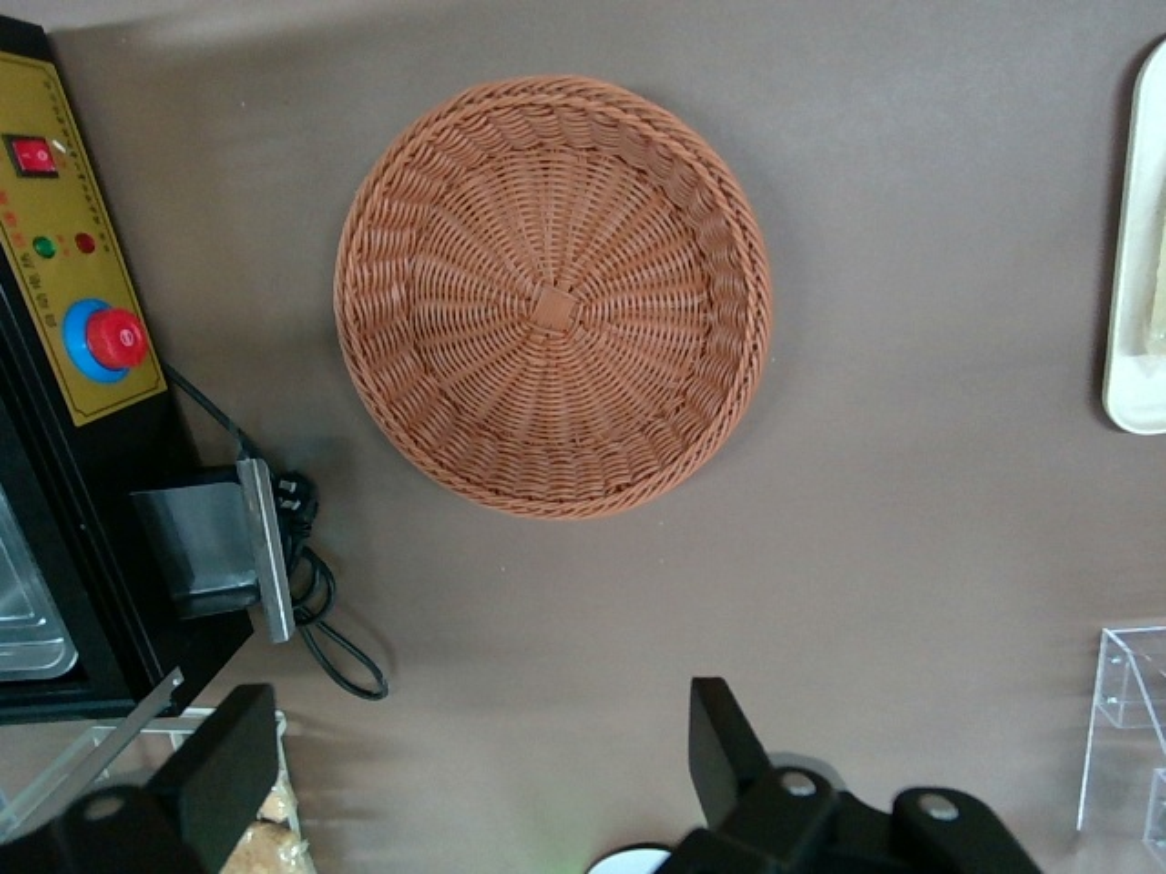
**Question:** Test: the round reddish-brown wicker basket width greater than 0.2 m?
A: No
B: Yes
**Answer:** B: Yes

